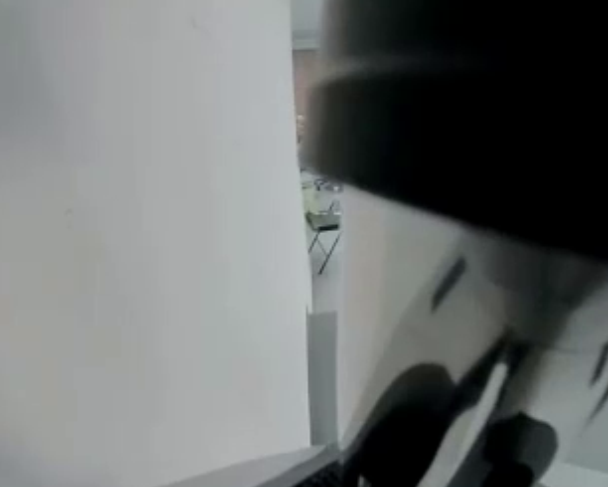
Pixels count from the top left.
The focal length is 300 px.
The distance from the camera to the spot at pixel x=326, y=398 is 103 centimeters.
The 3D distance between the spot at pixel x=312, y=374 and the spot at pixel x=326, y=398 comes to 13 centimeters.
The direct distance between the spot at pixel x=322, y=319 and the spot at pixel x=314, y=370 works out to 32 centimeters.
